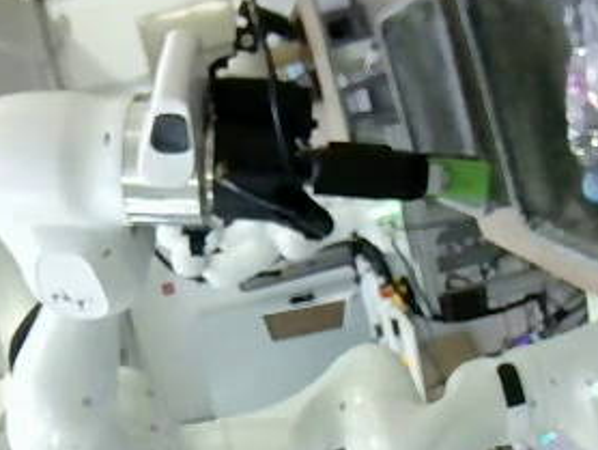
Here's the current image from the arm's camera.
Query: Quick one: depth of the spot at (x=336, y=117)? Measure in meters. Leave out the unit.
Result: 2.39
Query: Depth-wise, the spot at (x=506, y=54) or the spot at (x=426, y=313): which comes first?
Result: spot at (x=506, y=54)
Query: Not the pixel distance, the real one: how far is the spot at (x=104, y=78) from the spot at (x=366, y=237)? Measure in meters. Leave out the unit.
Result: 4.02
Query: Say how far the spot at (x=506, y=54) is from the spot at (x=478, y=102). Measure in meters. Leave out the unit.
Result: 0.07
